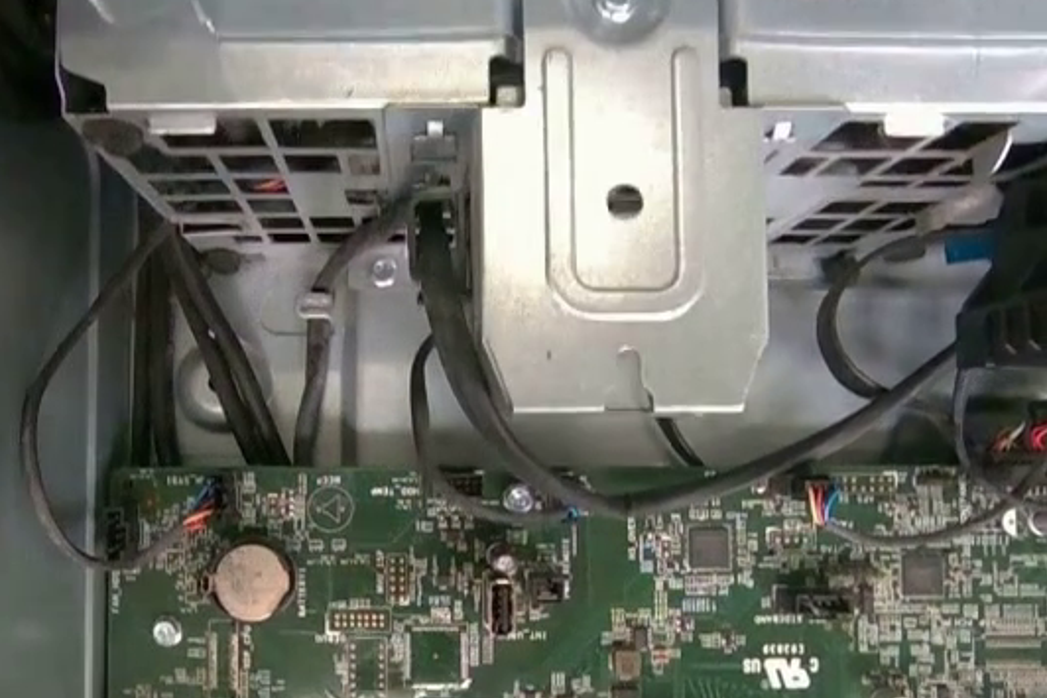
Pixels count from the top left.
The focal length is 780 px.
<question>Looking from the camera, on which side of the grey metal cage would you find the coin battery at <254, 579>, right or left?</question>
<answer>left</answer>
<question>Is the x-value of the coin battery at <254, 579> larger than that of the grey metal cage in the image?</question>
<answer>no</answer>
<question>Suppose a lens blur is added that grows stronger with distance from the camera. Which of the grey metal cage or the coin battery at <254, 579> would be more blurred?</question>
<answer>the coin battery</answer>
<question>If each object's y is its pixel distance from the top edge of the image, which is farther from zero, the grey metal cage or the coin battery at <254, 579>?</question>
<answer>the coin battery</answer>
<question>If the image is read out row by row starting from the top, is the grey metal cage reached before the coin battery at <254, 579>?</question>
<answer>yes</answer>
